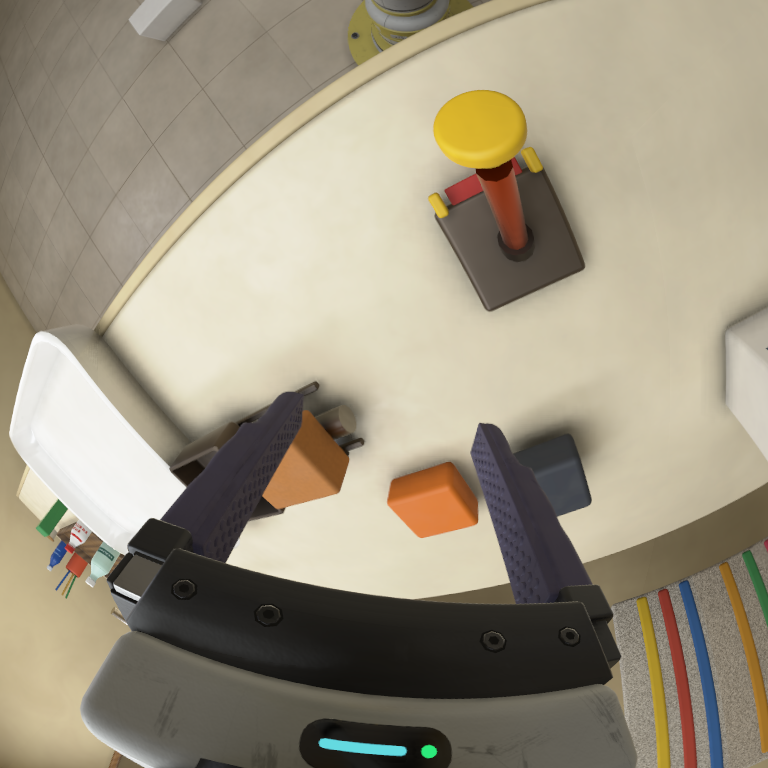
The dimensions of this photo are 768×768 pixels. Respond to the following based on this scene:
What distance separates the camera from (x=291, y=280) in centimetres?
37.1

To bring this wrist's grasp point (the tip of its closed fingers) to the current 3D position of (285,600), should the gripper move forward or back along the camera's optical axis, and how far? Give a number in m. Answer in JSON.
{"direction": "back", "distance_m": 0.116}

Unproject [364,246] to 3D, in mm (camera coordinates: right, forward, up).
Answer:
(-19, 340, 135)

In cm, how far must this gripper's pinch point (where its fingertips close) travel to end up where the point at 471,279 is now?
20.8

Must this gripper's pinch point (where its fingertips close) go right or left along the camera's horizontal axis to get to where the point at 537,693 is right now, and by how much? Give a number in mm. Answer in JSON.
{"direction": "right", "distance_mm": 21}

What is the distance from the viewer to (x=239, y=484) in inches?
3.71

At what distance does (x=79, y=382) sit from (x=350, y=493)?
1.817 ft

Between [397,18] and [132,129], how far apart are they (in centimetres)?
119.8

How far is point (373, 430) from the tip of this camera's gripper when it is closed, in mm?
306

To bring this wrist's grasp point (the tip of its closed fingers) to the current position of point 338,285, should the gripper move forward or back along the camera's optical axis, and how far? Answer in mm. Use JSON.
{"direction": "forward", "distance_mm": 200}

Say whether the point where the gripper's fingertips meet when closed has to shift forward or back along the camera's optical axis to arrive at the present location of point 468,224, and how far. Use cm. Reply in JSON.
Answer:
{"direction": "forward", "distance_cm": 12.5}

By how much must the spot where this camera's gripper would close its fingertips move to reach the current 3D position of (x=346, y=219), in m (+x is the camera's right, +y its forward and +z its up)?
(-0.039, 0.159, 0.178)

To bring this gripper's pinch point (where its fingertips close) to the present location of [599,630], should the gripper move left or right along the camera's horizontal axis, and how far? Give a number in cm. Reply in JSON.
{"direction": "right", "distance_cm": 4.6}

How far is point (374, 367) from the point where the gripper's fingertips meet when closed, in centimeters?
25.2

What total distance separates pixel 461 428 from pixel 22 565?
252.3 cm

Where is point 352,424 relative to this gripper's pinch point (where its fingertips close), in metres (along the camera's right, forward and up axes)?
(-0.041, 0.274, -0.030)

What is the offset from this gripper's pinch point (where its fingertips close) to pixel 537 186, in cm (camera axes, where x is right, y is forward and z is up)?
(12.9, 9.4, 18.8)

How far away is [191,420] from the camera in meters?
0.52

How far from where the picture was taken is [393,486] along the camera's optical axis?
0.50 meters

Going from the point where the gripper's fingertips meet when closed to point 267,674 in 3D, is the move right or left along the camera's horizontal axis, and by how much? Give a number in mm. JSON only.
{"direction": "left", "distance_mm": 19}
